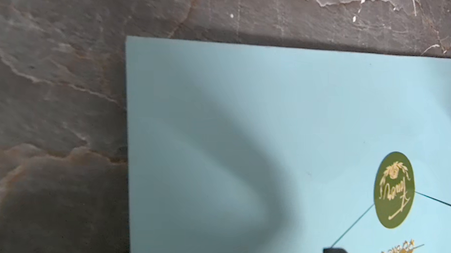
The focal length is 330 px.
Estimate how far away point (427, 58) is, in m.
0.168
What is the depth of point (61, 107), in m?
0.089
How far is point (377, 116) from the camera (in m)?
0.146
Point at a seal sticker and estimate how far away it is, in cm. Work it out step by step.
Location: (394, 190)
Edges: (394, 152), (394, 227)
Size in the image = 227 - 152 = 75 px
Real size ≈ 3.2 cm
Distance from the camera = focal length × real size / size in the image = 330 × 3.2 / 75 = 14.1 cm
